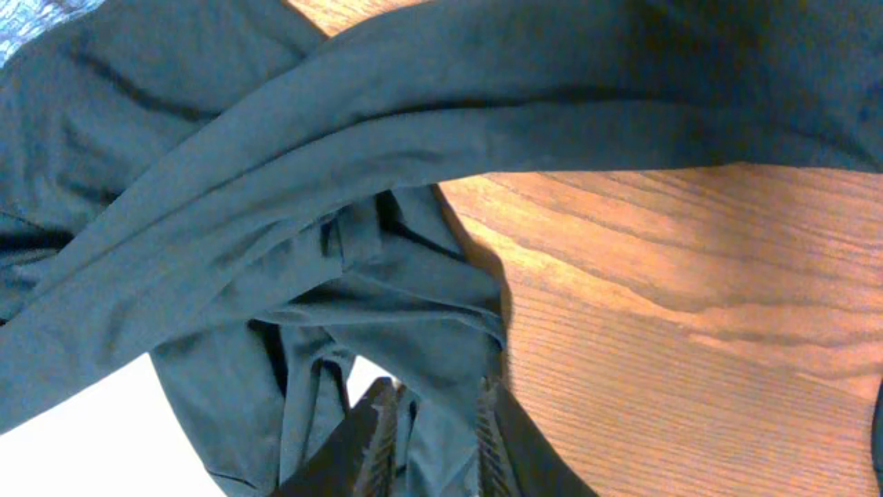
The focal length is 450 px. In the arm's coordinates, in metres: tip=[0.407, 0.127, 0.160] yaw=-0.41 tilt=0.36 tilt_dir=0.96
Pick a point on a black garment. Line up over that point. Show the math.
Black garment: pixel (228, 145)
Where the gripper would land: (417, 285)
Error right in the image ≈ -0.105 m
Error up in the image ≈ 0.080 m
Image right, in the arm's axes = (cos(yaw), sin(yaw)) = (cos(-0.41), sin(-0.41)) = (0.917, -0.399)
Image up, in the arm's axes = (-sin(yaw), cos(yaw)) = (0.399, 0.917)
Move = error right * image right + error up * image up = -0.105 * (0.917, -0.399) + 0.080 * (0.399, 0.917) = (-0.064, 0.115) m
New position = tip + move = (0.407, 0.127) + (-0.064, 0.115) = (0.343, 0.242) m
Distance to move = sqrt((-0.064)^2 + 0.115^2) = 0.132 m
Already lined up (within 0.02 m)? 0.132 >= 0.02, so no
